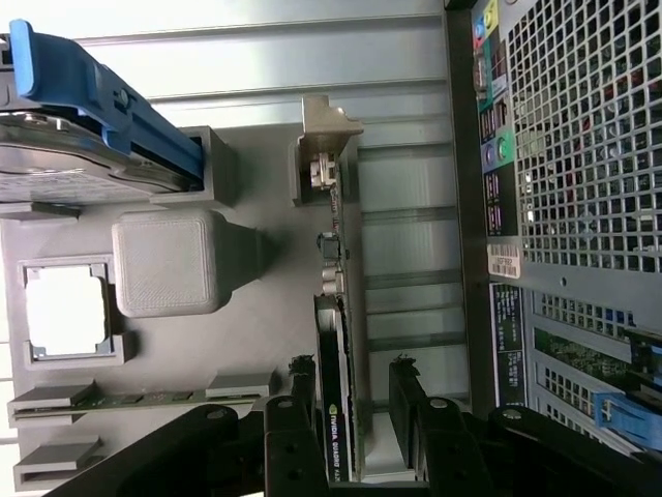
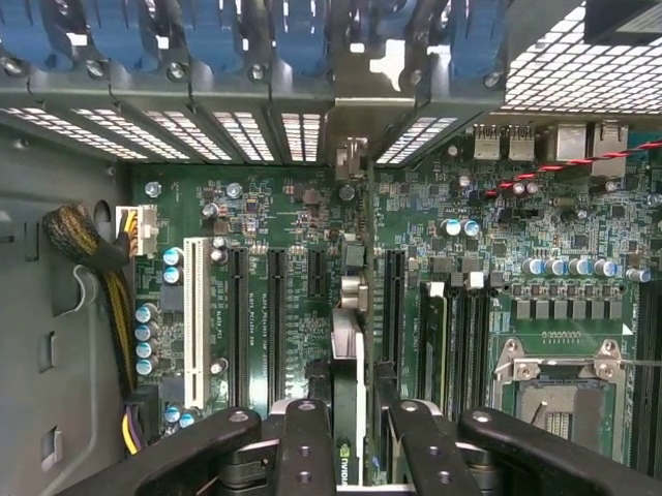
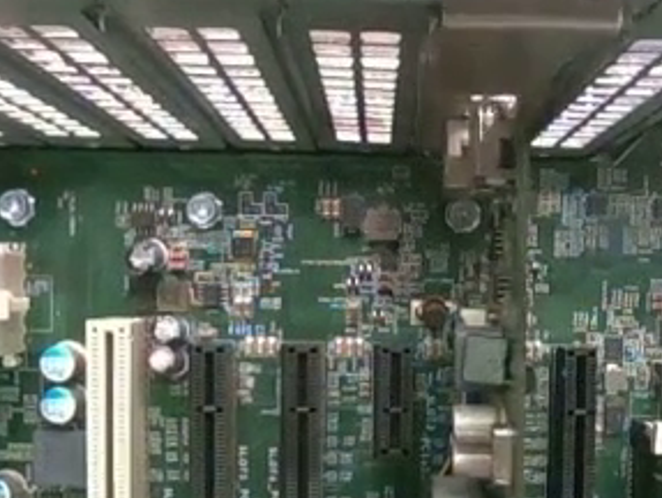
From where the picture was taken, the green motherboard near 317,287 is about 20.9 cm away.
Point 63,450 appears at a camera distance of 20.4 cm.
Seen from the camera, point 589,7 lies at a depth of 10.5 cm.
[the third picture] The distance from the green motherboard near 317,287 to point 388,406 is 3.2 cm.
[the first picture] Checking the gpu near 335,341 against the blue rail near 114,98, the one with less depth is the blue rail.
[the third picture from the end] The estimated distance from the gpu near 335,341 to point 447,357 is 11.2 cm.
